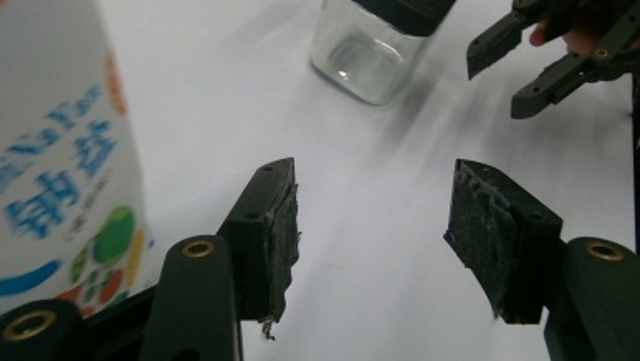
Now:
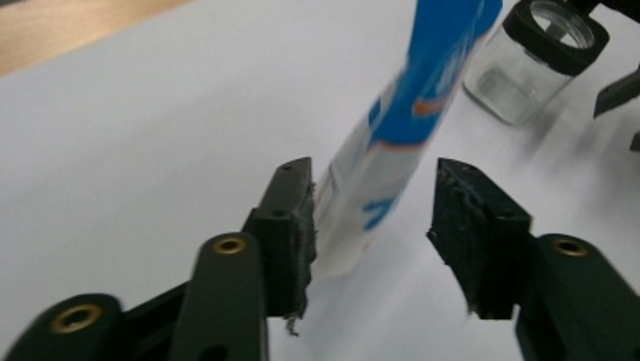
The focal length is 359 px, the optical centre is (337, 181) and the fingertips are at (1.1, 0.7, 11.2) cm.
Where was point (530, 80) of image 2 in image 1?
[388, 46]
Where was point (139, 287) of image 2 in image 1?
out of view
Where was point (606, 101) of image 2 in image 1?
[477, 57]
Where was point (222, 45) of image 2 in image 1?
out of view
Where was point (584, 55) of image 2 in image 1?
[433, 8]
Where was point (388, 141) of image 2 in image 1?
out of view
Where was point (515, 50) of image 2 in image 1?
[356, 11]
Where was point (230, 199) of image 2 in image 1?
out of view
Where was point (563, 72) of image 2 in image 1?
[412, 33]
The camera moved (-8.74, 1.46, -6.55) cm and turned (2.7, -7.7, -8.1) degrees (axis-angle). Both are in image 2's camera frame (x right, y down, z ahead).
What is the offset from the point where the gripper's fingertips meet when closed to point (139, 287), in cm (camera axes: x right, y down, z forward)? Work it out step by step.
Match in image 1: out of view, so can't triangulate
Estimated depth ≈ 18.3 cm
Right of the camera = (x - centre x) · depth / focal length = (139 - 337) · 18.3 / 359 = -10.1 cm
Down from the camera = (y - centre y) · depth / focal length = (287 - 181) · 18.3 / 359 = 5.4 cm
From the fingertips = (right, down, depth) - fingertips = (-10.1, 5.4, 18.3) - (1.1, 0.7, 11.2) = (-11.2, 4.7, 7.1) cm
Between the fingers? no
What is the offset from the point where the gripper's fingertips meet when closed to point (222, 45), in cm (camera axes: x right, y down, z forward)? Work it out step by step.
Match in image 1: out of view, so can't triangulate
Estimated depth ≈ 28.8 cm
Right of the camera = (x - centre x) · depth / focal length = (222 - 337) · 28.8 / 359 = -9.2 cm
Down from the camera = (y - centre y) · depth / focal length = (45 - 181) · 28.8 / 359 = -10.9 cm
From the fingertips = (right, down, depth) - fingertips = (-9.2, -10.9, 28.8) - (1.1, 0.7, 11.2) = (-10.3, -11.6, 17.6) cm
Between the fingers? no
